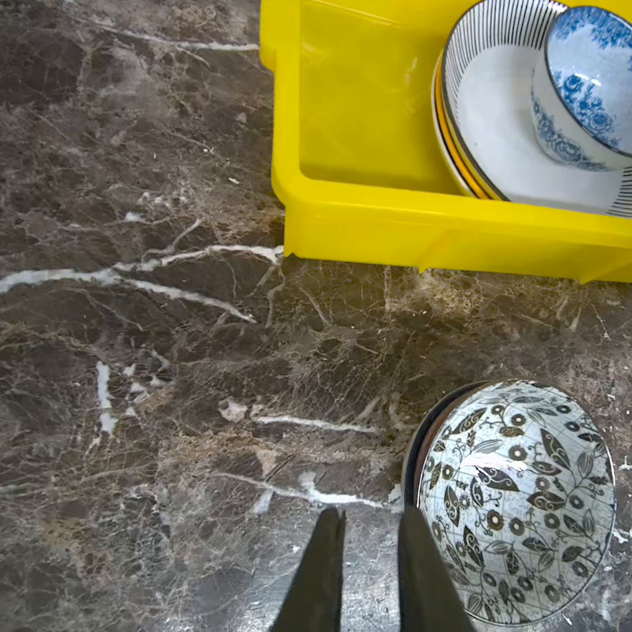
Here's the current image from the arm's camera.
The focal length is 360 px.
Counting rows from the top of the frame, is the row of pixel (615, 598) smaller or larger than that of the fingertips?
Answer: larger
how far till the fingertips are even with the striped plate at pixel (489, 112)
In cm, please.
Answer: 28.0 cm
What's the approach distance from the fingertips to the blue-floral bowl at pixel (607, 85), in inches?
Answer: 11.5 in
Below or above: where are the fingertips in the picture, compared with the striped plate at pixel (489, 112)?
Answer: below
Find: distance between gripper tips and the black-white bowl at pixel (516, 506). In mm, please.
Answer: 179 mm
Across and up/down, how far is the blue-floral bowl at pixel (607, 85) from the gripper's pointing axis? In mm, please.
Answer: right by 203 mm and up by 119 mm
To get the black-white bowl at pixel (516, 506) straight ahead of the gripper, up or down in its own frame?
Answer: down
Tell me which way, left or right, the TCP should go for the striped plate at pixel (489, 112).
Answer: right
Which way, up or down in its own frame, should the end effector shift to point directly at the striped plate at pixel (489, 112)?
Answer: up
